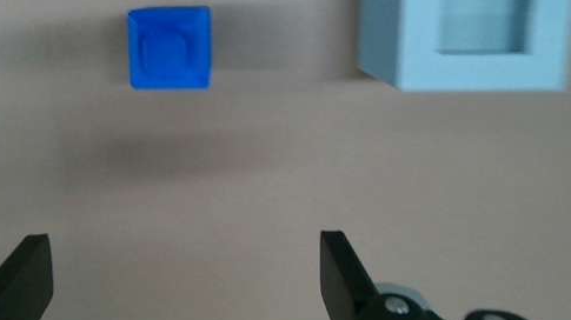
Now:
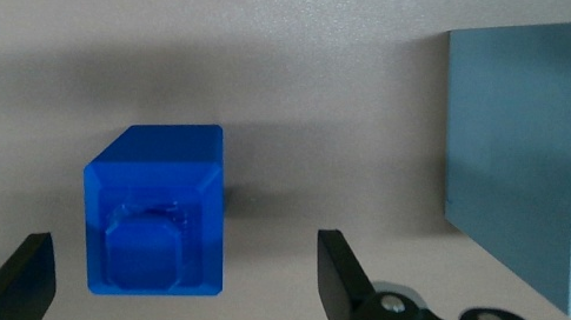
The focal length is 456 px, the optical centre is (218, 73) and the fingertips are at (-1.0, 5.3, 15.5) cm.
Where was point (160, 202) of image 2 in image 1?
[173, 29]
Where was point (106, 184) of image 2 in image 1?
[141, 21]
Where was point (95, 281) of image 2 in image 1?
[137, 72]
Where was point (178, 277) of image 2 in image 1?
[184, 69]
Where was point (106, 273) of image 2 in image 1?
[143, 70]
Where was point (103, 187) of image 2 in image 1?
[139, 23]
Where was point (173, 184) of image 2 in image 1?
[180, 19]
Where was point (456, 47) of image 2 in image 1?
out of view
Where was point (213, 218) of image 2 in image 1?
[203, 38]
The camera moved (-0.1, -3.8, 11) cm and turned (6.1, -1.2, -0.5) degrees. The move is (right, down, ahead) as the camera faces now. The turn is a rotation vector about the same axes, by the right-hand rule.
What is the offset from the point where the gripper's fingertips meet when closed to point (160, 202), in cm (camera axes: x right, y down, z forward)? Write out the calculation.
In image 1: (173, 29)
Lens distortion: small
With the camera's turn undone = (173, 29) rotated by (-6.1, 1.2, 0.5) degrees = (183, 77)
Shift in y = 77 - 202 = -125 px
Pixels from centre = 77 - 73 = 4 px
Depth = (focal length × move down - pixels from centre × move ahead) / shift = (456 × (-3.8) - 4 × 11) / (-125) = (-1732.8 - 44) / (-125) = -1776.8 / (-125) = 14.2 cm
Right of the camera = (x - centre x) × depth / focal length = (160 - 218) × 14.2 / 456 = -1.8 cm
Down from the camera = (y - centre y) × depth / focal length = (202 - 73) × 14.2 / 456 = 4.0 cm
Offset = (right, down, depth) - fingertips = (-1.8, 4.0, 14.2) - (-1.0, 5.3, 15.5) = (-0.8, -1.3, -1.3) cm
Would the fingertips close on that exact spot? maybe
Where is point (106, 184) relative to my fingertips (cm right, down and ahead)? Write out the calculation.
In image 1: (141, 21)
Lens distortion: small
With the camera's turn undone = (141, 21) rotated by (-6.1, 1.2, 0.5) degrees = (152, 69)
Shift in y = 69 - 184 = -115 px
Pixels from centre = 69 - 73 = -4 px
Depth = (focal length × move down - pixels from centre × move ahead) / shift = (456 × (-3.8) - (-4) × 11) / (-115) = (-1732.8 - (-44)) / (-115) = -1688.8 / (-115) = 14.7 cm
Right of the camera = (x - centre x) × depth / focal length = (106 - 218) × 14.7 / 456 = -3.6 cm
Down from the camera = (y - centre y) × depth / focal length = (184 - 73) × 14.7 / 456 = 3.6 cm
Offset = (right, down, depth) - fingertips = (-3.6, 3.6, 14.7) - (-1.0, 5.3, 15.5) = (-2.6, -1.7, -0.8) cm
Would the fingertips close on that exact spot? no
